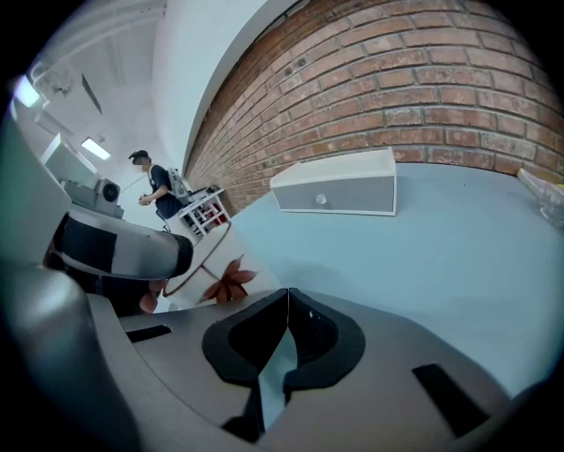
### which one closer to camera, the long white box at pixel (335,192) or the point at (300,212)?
the long white box at pixel (335,192)

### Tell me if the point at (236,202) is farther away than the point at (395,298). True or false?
true

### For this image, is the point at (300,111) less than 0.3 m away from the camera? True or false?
false

